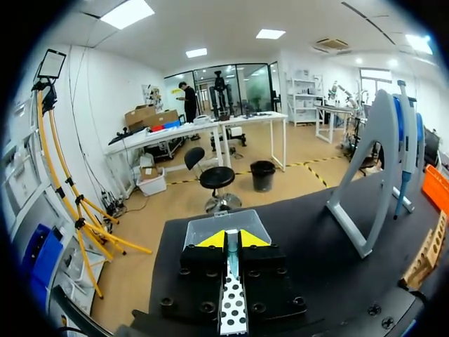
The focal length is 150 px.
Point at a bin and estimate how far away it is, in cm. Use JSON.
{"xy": [264, 182], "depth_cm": 153.4}
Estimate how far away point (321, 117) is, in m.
4.083
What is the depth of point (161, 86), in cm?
401.9
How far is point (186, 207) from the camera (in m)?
1.538
